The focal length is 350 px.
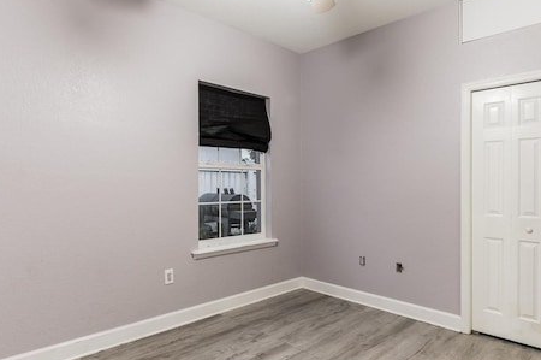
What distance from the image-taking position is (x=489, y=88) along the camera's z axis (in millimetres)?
2850

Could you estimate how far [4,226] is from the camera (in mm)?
2348

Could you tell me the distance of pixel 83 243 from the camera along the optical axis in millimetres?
2664

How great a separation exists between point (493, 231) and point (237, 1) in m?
2.94

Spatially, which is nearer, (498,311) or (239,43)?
(498,311)

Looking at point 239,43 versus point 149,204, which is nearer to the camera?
point 149,204

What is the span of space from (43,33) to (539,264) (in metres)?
4.03

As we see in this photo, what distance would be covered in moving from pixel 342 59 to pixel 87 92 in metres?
2.58

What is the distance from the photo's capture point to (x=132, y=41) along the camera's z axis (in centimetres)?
293

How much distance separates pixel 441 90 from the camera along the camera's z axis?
3.10 m

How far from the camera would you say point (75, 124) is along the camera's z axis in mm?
2643

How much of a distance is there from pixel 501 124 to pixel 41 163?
11.6 feet

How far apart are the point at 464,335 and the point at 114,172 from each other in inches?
126

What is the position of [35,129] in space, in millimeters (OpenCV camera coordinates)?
(-1626, -347, 2476)

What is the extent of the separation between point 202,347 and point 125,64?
92.4 inches

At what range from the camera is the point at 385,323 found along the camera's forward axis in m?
3.16

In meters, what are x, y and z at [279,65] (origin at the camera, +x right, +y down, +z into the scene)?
(0.11, -1.34, 4.11)

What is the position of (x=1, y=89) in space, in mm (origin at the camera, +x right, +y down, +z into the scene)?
(-1758, -589, 2353)

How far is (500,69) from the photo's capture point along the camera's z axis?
109 inches

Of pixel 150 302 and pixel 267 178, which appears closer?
pixel 150 302

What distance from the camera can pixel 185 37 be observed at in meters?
3.25
